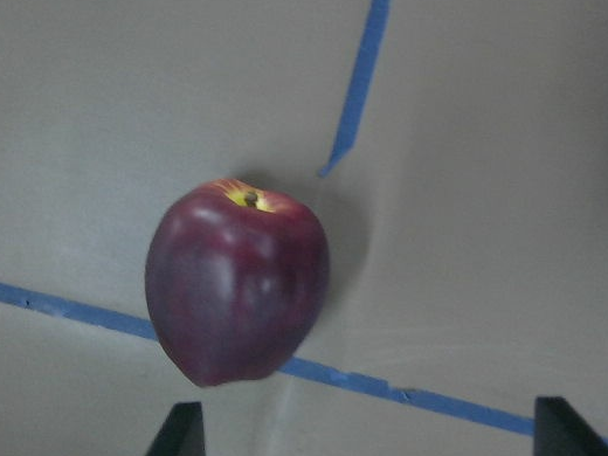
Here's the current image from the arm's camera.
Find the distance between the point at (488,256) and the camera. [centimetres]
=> 27.0 centimetres
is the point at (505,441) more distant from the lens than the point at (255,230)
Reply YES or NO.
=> YES
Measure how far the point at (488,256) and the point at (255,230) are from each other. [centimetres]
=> 12.5 centimetres
